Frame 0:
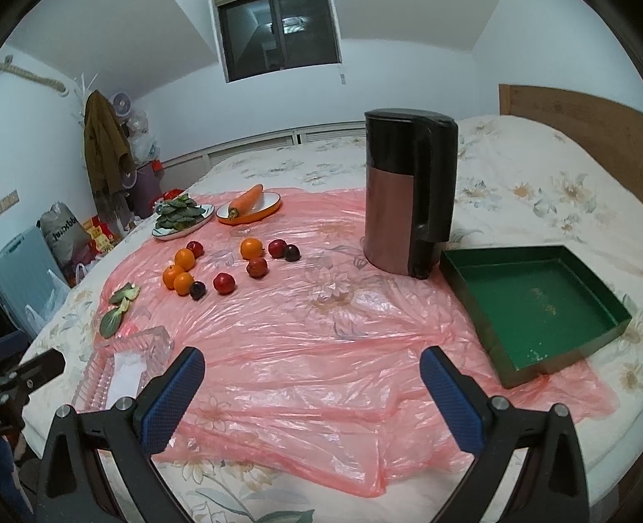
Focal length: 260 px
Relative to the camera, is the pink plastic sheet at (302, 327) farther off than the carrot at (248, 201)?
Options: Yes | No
No
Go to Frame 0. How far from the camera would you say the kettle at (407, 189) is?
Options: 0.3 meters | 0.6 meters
0.3 meters
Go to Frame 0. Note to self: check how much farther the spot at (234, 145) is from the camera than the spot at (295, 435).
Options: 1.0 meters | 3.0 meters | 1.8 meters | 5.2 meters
1.8 meters
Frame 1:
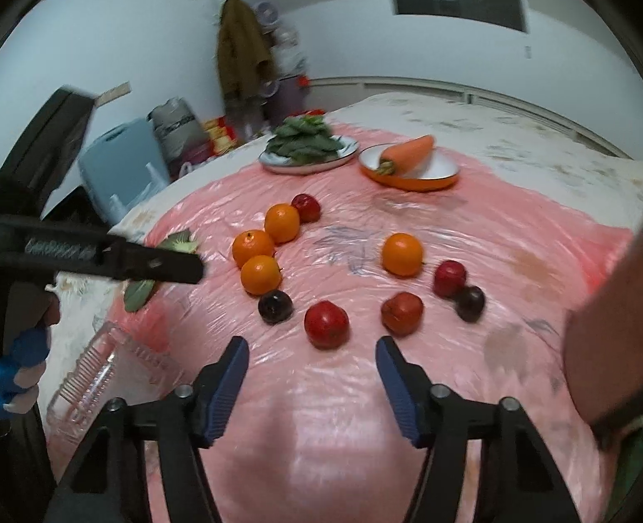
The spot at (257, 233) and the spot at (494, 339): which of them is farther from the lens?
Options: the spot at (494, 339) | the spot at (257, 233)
the spot at (257, 233)
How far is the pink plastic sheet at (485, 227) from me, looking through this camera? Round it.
0.3 meters
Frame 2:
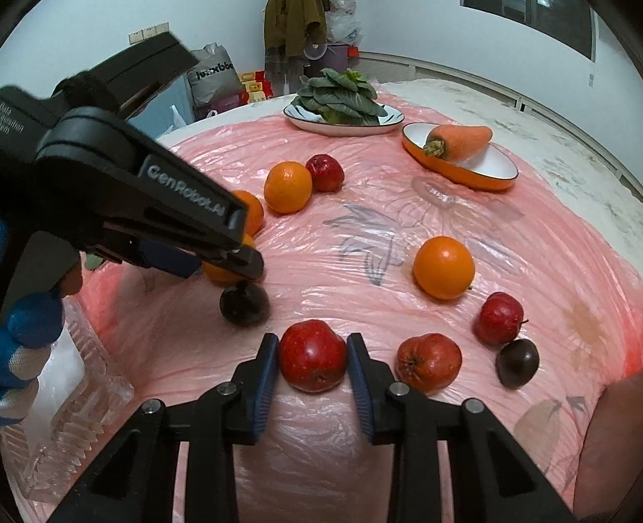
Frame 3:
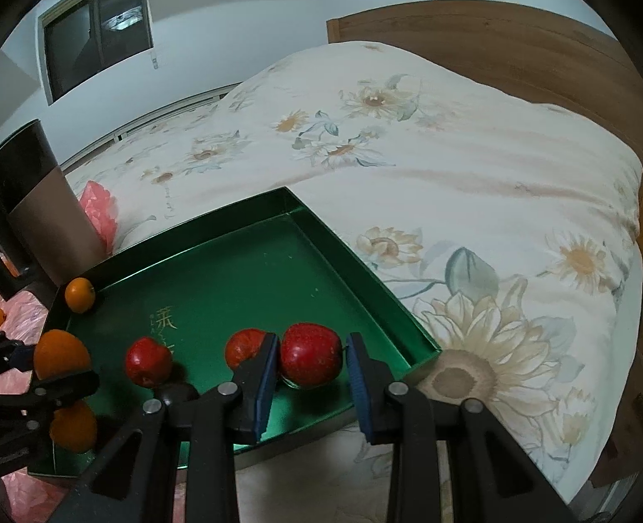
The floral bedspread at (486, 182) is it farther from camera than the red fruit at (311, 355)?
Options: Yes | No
Yes
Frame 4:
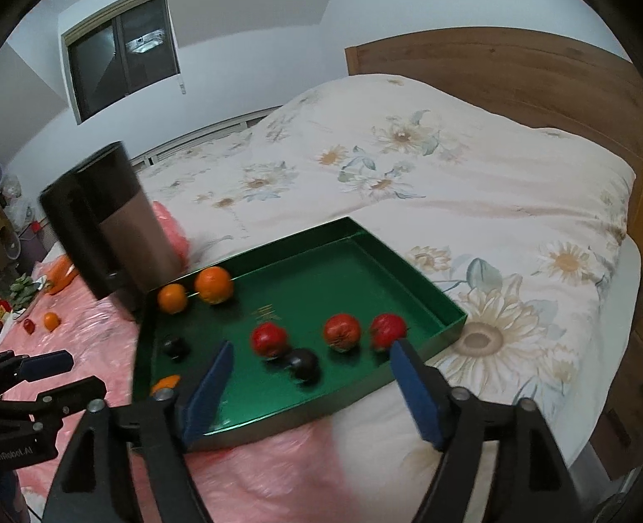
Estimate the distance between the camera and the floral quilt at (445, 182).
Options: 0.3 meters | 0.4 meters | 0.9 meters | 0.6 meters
0.4 meters
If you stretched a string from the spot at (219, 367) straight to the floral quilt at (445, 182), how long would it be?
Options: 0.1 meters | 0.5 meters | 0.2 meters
0.5 meters
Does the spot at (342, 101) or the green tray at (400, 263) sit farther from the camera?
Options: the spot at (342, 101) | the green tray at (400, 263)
the spot at (342, 101)
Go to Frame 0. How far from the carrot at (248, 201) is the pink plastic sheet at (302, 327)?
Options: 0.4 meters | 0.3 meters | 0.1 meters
0.4 meters
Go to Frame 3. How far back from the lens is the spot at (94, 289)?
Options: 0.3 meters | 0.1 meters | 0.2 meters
0.2 meters
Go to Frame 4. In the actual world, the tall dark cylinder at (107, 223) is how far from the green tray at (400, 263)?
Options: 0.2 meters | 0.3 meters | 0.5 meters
0.3 meters
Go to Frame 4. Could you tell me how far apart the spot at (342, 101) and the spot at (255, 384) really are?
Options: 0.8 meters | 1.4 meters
0.8 meters
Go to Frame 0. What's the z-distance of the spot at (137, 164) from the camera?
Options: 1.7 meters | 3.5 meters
1.7 meters
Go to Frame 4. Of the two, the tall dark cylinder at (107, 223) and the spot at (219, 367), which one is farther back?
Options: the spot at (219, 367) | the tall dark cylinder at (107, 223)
the tall dark cylinder at (107, 223)
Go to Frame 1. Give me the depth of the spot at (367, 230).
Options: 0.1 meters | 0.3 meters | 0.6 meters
0.3 meters
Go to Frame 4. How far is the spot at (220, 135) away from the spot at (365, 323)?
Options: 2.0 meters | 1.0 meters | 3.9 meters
2.0 meters
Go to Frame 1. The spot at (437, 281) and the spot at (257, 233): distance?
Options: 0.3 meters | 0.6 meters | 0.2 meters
0.2 meters
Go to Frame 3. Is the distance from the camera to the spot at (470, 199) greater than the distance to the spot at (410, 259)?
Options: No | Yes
Yes
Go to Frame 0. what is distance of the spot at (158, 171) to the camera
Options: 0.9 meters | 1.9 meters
1.9 meters
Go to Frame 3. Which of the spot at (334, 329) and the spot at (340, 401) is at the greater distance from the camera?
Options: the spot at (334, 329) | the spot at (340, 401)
the spot at (334, 329)
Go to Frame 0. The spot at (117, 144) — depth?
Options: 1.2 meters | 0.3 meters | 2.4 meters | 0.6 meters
1.2 meters
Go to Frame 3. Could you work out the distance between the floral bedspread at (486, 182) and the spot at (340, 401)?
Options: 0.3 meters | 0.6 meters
0.3 meters
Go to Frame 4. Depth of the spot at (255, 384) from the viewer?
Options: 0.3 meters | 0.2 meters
0.2 meters
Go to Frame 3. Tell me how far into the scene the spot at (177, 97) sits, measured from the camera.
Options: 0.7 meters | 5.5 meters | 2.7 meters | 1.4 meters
1.4 meters
